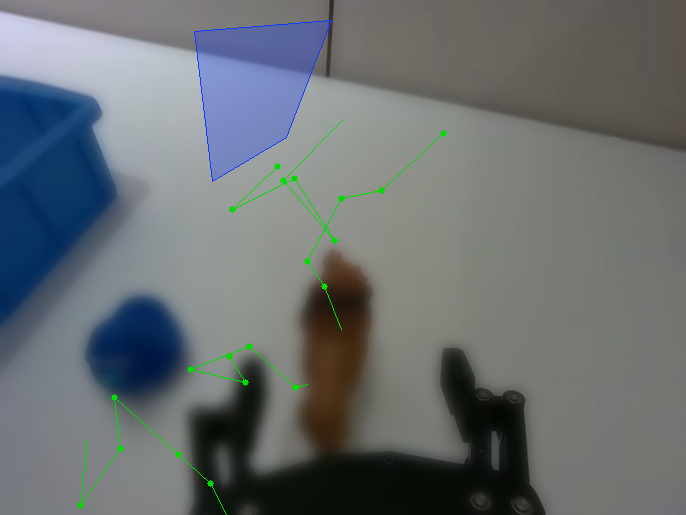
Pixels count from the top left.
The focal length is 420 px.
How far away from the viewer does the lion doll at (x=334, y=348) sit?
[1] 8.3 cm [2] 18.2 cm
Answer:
2
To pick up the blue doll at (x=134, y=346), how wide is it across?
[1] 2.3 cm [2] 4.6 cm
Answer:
2
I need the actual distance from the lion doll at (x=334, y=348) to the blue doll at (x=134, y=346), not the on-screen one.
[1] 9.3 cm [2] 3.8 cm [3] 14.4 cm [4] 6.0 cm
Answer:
1
